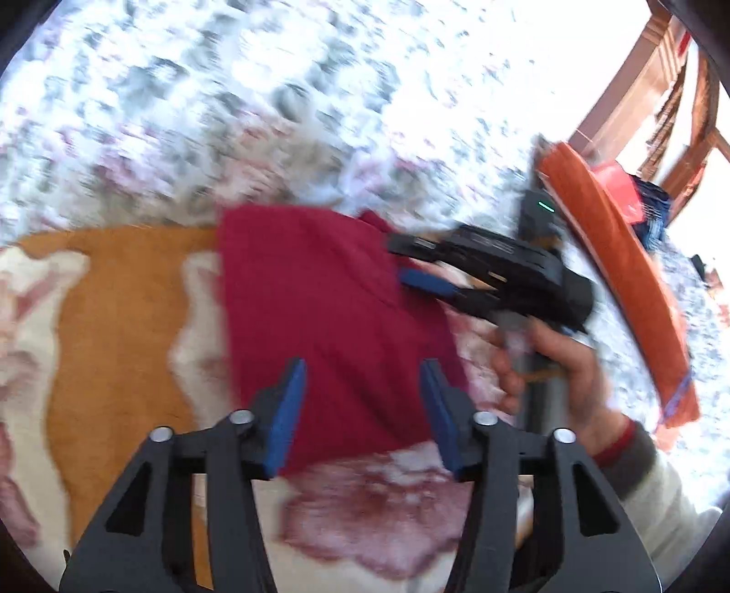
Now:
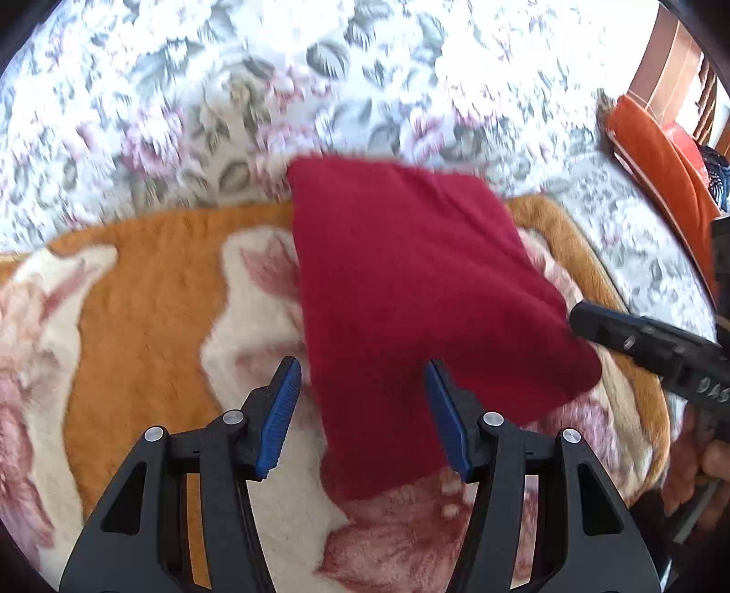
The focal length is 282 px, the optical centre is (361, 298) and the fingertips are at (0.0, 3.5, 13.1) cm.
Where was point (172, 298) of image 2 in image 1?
[142, 308]
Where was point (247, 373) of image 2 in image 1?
[211, 378]
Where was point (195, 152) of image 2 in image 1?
[166, 174]
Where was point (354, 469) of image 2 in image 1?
[299, 452]
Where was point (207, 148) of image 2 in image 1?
[177, 172]
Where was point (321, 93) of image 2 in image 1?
[282, 133]
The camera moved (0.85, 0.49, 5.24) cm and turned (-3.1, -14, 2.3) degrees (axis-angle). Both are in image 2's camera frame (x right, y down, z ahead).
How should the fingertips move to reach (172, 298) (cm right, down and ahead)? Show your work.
Same point in image 1: (142, 308)
Lens distortion: too large to triangulate
Depth by eye ~ 19.7 cm
Right of the camera ~ -15.7 cm
Down from the camera ~ 0.0 cm
From the fingertips = (right, down, depth) - fingertips = (-15.7, 0.0, 19.7) - (0.0, 3.5, 13.1) = (-15.7, -3.5, 6.6) cm
Is that point where the fingertips would close? no
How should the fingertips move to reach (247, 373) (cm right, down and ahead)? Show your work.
Same point in image 1: (211, 378)
Lens distortion: too large to triangulate
Depth by eye ~ 17.5 cm
Right of the camera ~ -7.7 cm
Down from the camera ~ 5.1 cm
From the fingertips = (right, down, depth) - fingertips = (-7.7, 5.1, 17.5) - (0.0, 3.5, 13.1) = (-7.7, 1.6, 4.4) cm
Is that point where the fingertips would close? no
